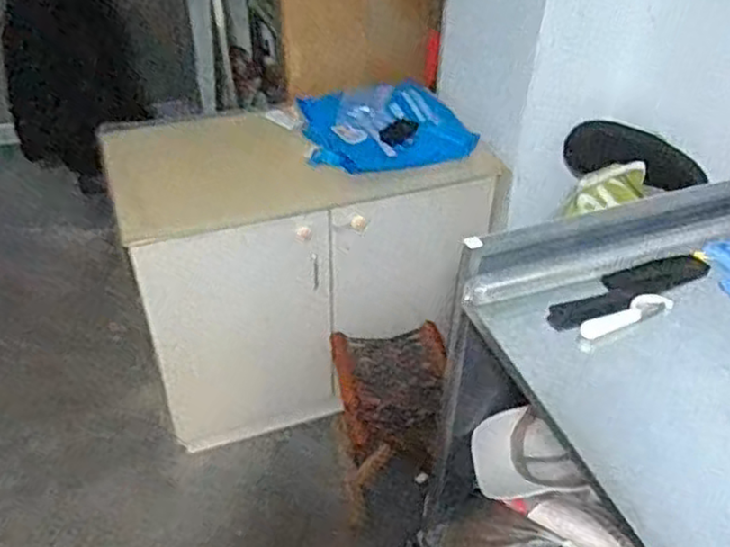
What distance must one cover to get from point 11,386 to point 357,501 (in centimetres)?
99.7

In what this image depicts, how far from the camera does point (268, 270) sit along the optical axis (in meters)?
1.484

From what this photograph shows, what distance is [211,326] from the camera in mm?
1524

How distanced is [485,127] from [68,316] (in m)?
1.281

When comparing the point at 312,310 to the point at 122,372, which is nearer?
the point at 312,310

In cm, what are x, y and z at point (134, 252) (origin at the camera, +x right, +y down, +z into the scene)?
(-43.9, -4.0, 135.4)

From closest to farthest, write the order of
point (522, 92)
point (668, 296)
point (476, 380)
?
1. point (668, 296)
2. point (476, 380)
3. point (522, 92)

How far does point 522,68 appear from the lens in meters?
1.468

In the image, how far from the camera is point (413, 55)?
6.532 ft

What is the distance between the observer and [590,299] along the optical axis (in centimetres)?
96.5

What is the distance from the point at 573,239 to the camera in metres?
0.985

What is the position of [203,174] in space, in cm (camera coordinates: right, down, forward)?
(-41.1, -25.2, 180.4)

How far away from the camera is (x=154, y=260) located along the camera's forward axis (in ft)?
4.551

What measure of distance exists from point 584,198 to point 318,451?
2.827 ft

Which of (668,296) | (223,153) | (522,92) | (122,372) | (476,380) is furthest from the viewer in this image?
(122,372)

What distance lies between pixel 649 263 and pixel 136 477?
49.81 inches

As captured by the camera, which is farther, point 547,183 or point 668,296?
point 547,183

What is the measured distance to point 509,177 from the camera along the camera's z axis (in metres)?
1.604

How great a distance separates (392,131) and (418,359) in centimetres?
53.7

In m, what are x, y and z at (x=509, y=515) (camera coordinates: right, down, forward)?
(0.258, 0.435, 1.235)

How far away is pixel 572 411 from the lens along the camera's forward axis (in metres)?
0.841

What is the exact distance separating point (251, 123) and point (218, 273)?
0.612m

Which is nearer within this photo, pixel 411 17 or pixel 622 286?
pixel 622 286
